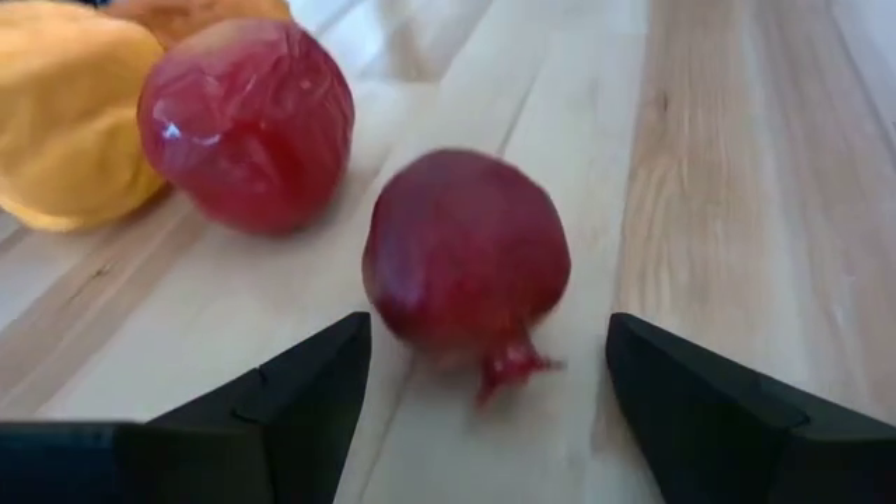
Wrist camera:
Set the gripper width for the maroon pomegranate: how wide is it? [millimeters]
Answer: 44
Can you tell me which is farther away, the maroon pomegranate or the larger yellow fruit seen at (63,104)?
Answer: larger yellow fruit
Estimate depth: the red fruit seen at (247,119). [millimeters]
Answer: 121
